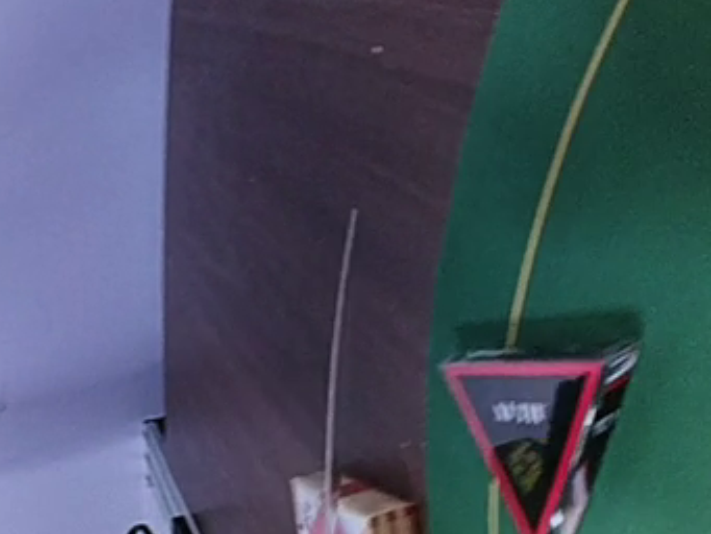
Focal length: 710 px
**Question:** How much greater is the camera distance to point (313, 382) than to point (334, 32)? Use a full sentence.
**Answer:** Point (313, 382) sits deeper in the scene than point (334, 32), by 5.1cm.

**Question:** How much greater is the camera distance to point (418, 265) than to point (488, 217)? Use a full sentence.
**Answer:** Point (418, 265) sits deeper in the scene than point (488, 217), by 3.8cm.

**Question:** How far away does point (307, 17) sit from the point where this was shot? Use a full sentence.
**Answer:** From the look of it, point (307, 17) is 28.2cm from the camera.

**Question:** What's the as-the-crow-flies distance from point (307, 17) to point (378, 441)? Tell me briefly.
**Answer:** Straight-line distance, point (307, 17) to point (378, 441): 17.3cm.

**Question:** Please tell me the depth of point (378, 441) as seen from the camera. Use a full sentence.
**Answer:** In camera coordinates, point (378, 441) has a depth of 26.8cm.

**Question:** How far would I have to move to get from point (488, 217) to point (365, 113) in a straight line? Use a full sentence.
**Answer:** The 3D distance between point (488, 217) and point (365, 113) comes to 7.7cm.

